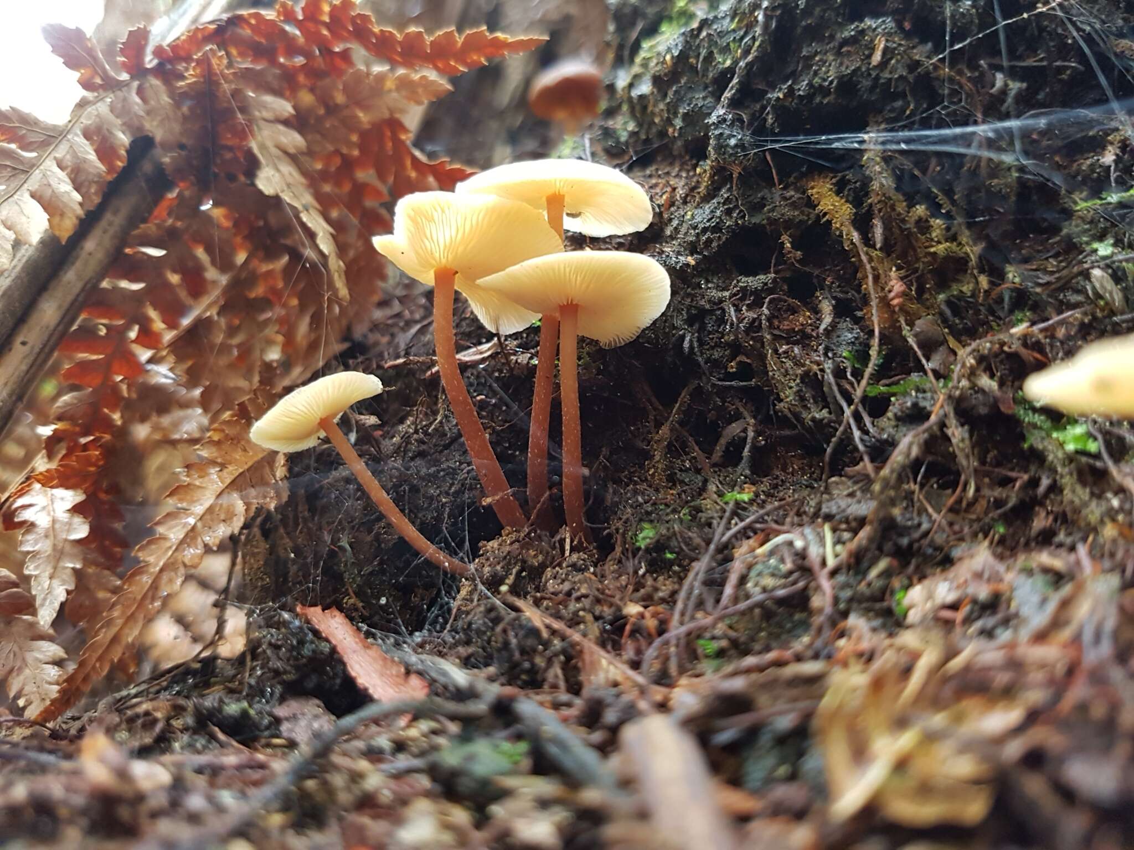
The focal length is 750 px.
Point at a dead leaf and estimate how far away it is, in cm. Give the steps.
Pixel: (178, 547)
Edge pixels: (44, 721), (255, 446)
Apparent span = √((255 − 44)² + (721 − 446)²) = 347 px
Real span ≈ 6.0 cm
Distance from the camera = focal length × real span ÷ apparent span = 750 × 6.0 ÷ 347 = 13.0 cm
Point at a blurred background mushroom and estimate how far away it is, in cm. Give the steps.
Pixel: (567, 93)
Edge pixels: (532, 113), (601, 74)
Apparent span = √((601 − 532)² + (113 − 74)²) = 79 px
Real span ≈ 2.0 cm
Distance from the camera = focal length × real span ÷ apparent span = 750 × 2.0 ÷ 79 = 19.0 cm
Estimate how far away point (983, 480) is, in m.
0.097
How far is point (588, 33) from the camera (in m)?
0.203
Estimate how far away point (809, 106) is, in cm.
13.8
